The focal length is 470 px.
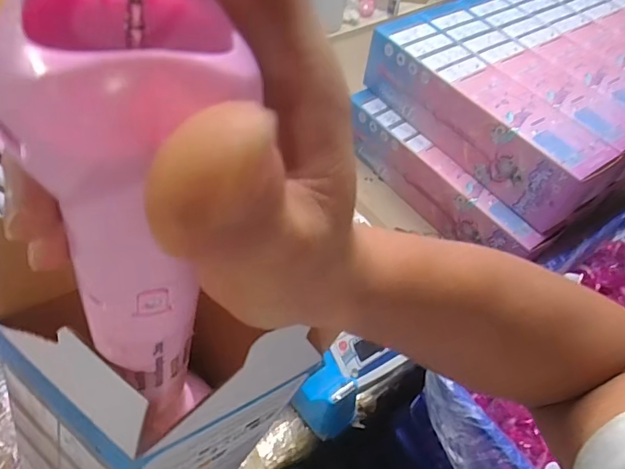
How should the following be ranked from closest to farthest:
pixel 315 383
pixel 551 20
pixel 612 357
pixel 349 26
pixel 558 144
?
pixel 612 357 < pixel 315 383 < pixel 558 144 < pixel 551 20 < pixel 349 26

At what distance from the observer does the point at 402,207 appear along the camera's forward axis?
33.32 inches

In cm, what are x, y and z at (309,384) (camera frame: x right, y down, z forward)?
(-0.3, 18.6, 57.9)

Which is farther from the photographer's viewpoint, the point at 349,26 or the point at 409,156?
the point at 349,26

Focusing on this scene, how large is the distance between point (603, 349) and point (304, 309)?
18.8 cm

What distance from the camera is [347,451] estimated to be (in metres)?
1.246

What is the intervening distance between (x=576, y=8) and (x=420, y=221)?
0.530 metres

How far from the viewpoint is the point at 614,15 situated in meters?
0.898

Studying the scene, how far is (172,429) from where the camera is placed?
19.2 cm

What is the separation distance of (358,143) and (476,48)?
263 mm

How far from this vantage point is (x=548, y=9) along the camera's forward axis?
2.925 feet

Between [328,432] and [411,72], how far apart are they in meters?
0.563

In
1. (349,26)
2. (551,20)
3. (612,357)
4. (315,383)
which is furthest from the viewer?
(349,26)

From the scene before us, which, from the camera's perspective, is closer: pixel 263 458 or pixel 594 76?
pixel 263 458

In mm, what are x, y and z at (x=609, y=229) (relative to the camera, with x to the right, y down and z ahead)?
(480, -9, 754)

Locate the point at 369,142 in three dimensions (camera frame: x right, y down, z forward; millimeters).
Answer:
(107, -172, 875)

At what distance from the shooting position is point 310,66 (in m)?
0.101

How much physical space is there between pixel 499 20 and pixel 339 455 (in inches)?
42.89

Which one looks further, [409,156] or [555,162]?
[409,156]

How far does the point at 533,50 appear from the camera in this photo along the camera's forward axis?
2.570 ft

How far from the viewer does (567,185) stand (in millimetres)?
615

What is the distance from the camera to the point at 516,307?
0.212 m

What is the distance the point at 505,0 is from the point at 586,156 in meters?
0.441
